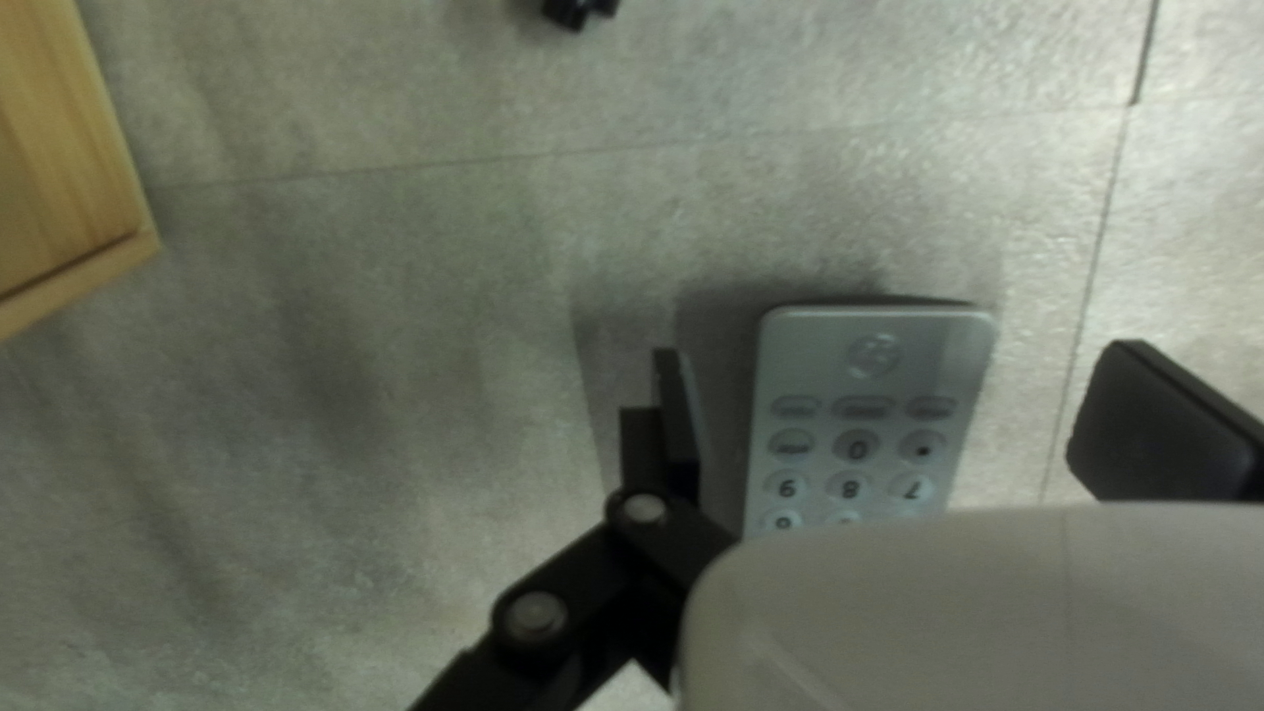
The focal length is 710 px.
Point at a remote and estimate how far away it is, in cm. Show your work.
Pixel: (866, 368)
Opposite edges: (752, 420), (968, 422)
Apparent size = sqrt((968 - 752)^2 + (422 - 420)^2) = 216 px
True size: about 4.8 cm
Distance = focal length * true size / apparent size = 710 * 4.8 / 216 = 15.8 cm
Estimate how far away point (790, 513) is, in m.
0.172
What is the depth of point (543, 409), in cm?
19.3
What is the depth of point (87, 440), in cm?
20.5
